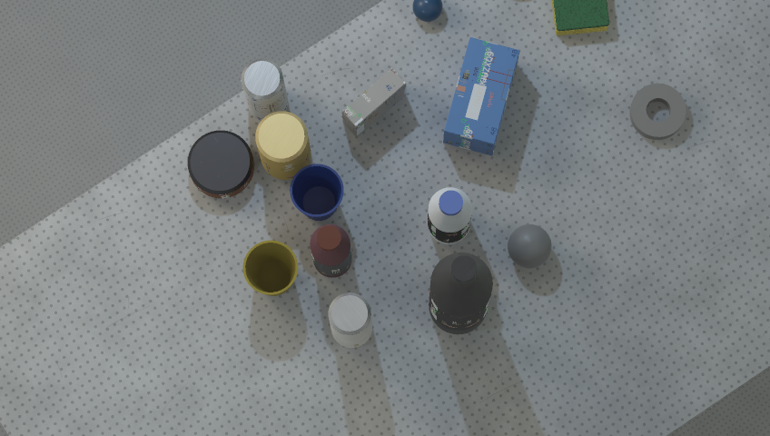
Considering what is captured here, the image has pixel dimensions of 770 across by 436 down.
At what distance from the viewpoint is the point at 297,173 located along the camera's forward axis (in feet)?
9.89

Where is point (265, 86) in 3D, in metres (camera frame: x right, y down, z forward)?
(-0.150, -0.165, 2.983)

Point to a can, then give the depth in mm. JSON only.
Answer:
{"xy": [221, 163], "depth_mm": 3067}

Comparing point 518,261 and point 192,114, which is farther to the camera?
point 192,114

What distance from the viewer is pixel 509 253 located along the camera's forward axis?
3045 millimetres

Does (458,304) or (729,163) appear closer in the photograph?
(458,304)

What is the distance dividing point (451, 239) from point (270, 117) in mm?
282

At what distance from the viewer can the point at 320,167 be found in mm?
3019

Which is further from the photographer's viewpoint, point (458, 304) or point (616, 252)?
point (616, 252)

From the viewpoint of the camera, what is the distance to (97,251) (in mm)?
3083

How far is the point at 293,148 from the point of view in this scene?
298.1cm

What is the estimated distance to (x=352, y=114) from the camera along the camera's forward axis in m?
3.04

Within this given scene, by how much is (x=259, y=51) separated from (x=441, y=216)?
1161mm

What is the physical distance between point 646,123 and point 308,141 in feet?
1.46

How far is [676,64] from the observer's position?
3122 millimetres

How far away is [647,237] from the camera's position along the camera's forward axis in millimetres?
3081

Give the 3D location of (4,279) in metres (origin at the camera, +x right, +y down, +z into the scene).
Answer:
(-0.494, 0.079, 3.077)

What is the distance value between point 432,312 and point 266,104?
0.34 meters
